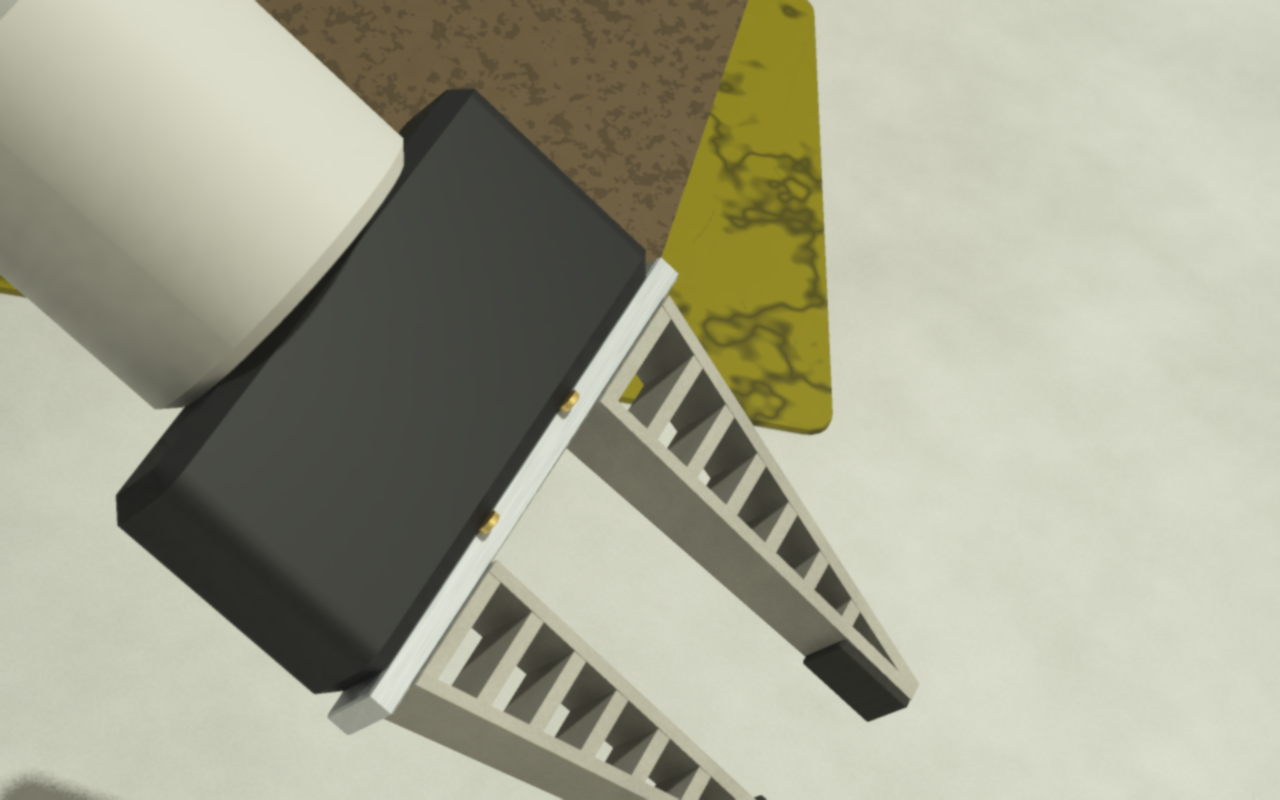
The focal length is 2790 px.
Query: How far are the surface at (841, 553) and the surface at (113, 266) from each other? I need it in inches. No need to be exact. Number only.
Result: 13
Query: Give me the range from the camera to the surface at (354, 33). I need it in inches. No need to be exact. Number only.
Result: 29
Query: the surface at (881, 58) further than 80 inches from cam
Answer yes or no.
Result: no
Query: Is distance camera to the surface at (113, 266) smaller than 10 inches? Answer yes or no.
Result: no
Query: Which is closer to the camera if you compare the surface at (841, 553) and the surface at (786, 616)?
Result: surface at (786, 616)
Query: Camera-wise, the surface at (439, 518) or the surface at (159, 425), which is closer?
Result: surface at (439, 518)
